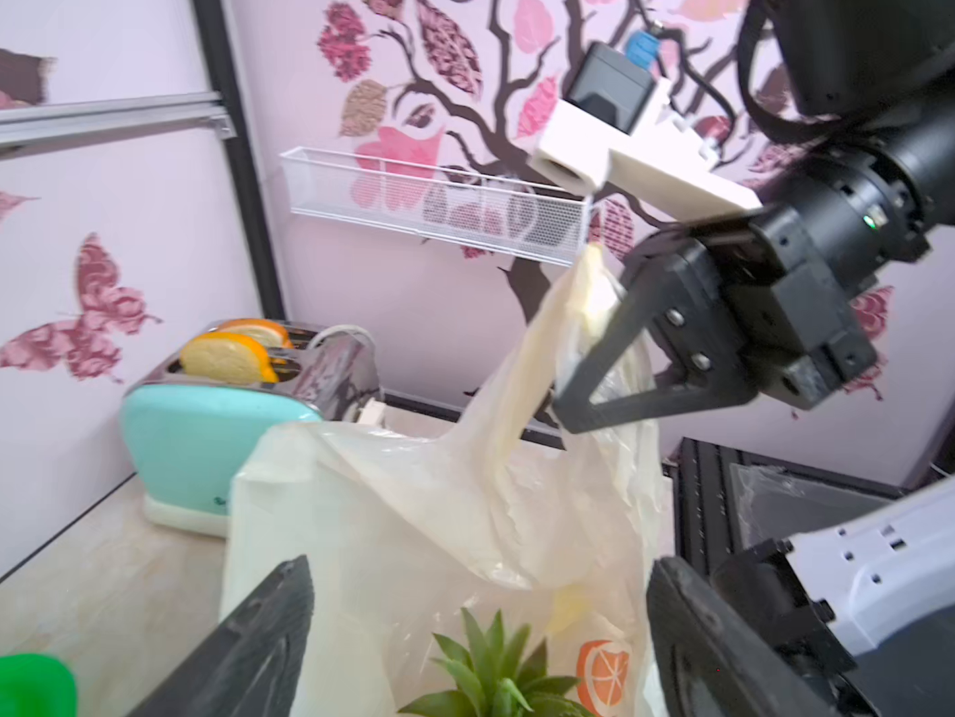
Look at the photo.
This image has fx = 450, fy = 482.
What's the physical length of the basket at pixel <510, 216>?
Answer: about 465 mm
From this vantage point, how far off is the basket at pixel <510, 216>?
Answer: about 619 mm
Give me the depth of the teal toaster at pixel <195, 424>.
Answer: about 471 mm
